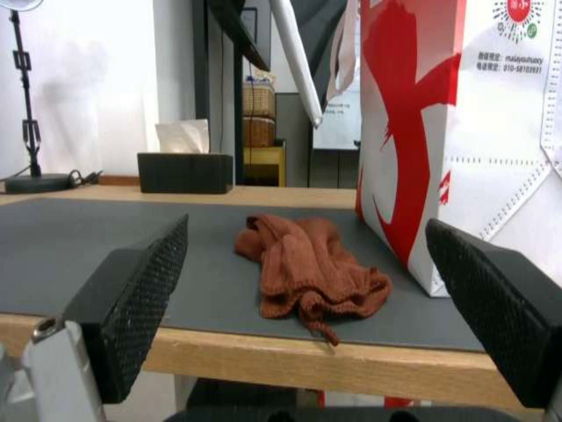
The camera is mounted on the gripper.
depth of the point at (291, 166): 272cm.
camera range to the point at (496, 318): 8cm.
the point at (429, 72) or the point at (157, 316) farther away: The point at (429, 72).
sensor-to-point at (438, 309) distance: 27cm.
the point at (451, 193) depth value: 26cm.
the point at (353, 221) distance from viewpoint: 55cm.
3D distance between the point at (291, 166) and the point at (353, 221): 220cm.
